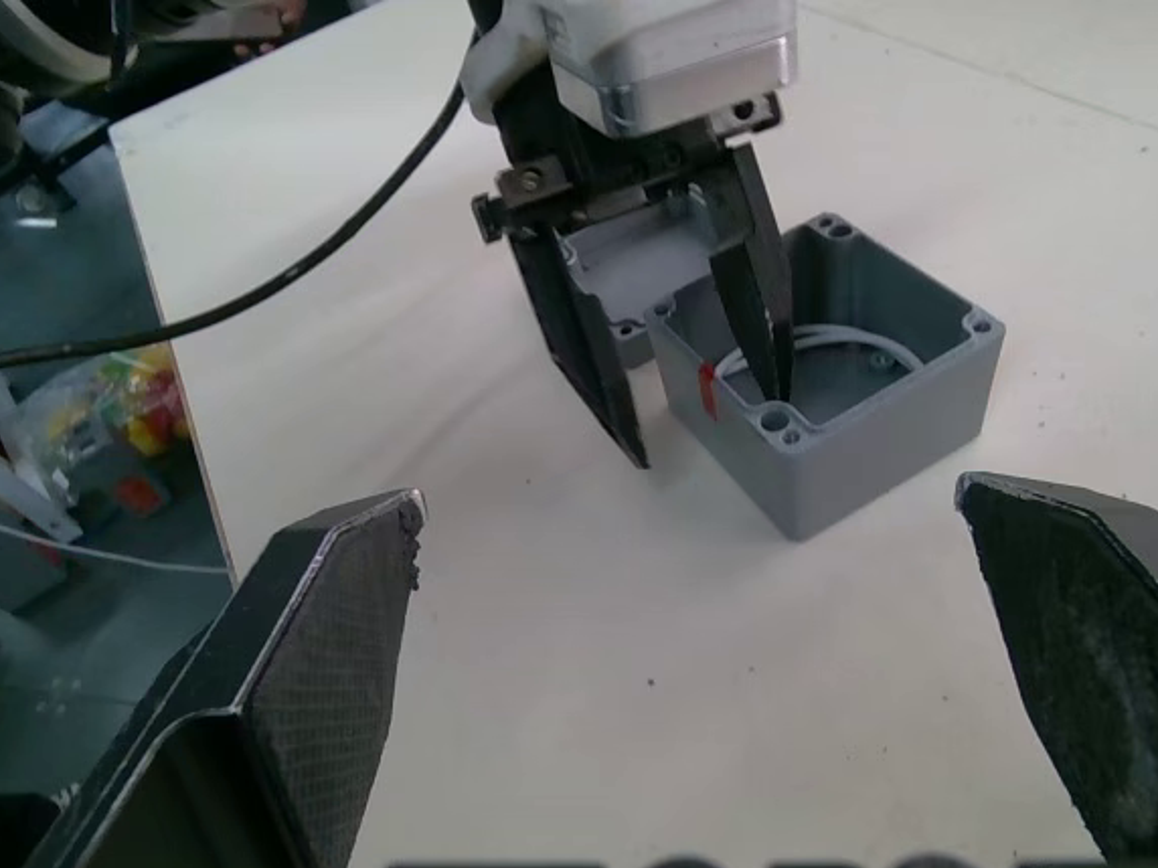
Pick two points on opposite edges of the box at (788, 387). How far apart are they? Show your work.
True size ≈ 8.3 cm
Opposite edges: (698, 441), (951, 291)
Apparent size = sqrt((951 - 698)^2 + (441 - 291)^2) = 294 px
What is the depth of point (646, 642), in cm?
21.6
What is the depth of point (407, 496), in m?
0.103
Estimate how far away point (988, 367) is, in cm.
21.3
